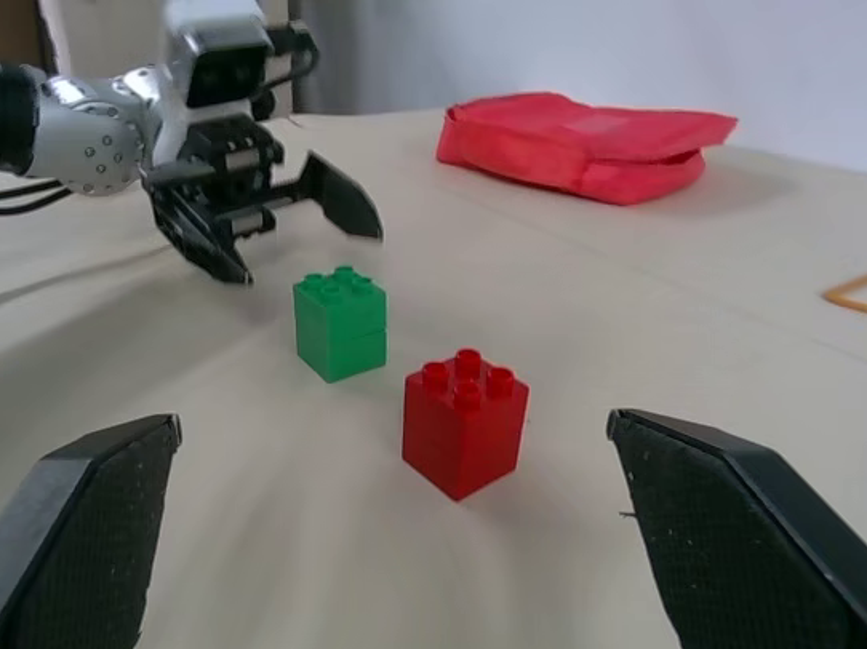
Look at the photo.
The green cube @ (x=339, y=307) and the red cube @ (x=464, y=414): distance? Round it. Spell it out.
Nine centimetres.

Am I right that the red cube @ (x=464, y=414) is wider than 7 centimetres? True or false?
False.

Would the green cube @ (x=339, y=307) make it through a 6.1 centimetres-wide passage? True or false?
True.

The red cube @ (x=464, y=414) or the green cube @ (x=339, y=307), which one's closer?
The red cube.

